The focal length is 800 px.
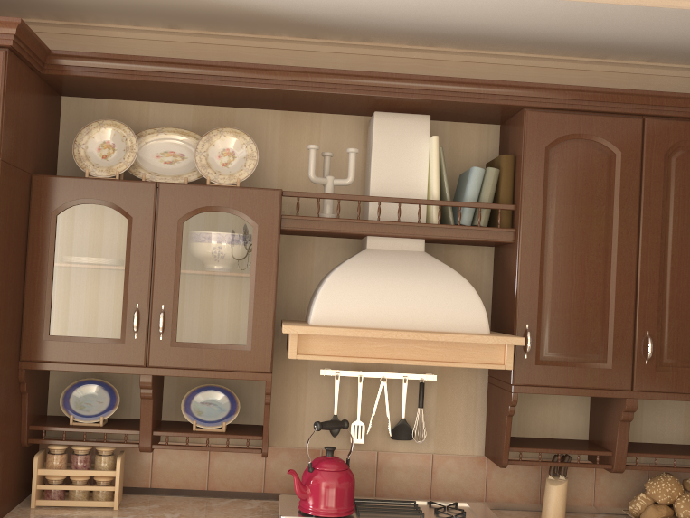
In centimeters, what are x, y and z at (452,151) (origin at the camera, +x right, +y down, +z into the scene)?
(40, -40, 298)

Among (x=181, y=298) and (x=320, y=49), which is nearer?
(x=181, y=298)

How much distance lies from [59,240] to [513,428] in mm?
1732

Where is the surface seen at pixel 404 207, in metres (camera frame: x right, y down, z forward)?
(0.20, -0.18, 2.77)

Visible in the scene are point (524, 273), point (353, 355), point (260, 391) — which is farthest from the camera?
point (260, 391)

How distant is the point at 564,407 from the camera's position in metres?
2.98

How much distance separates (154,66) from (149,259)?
0.62 metres

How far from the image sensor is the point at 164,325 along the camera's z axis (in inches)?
101

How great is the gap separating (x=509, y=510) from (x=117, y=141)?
1.91 m

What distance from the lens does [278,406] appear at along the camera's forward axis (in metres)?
2.89

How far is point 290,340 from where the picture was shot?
2.48 m

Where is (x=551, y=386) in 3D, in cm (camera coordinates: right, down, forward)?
(68, 42, 268)

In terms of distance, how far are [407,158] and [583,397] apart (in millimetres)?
1105

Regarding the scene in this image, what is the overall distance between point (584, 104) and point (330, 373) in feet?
4.16

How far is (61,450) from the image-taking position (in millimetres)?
2614

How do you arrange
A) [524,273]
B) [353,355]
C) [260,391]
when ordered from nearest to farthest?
1. [353,355]
2. [524,273]
3. [260,391]

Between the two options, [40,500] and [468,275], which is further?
[468,275]

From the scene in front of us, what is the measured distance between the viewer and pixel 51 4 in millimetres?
2656

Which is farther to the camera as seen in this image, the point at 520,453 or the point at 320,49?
the point at 320,49

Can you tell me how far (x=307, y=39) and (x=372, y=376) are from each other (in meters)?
1.24

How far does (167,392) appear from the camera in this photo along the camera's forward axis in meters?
2.85

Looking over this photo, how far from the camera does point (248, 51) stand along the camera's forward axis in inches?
114

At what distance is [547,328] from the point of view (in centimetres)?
268
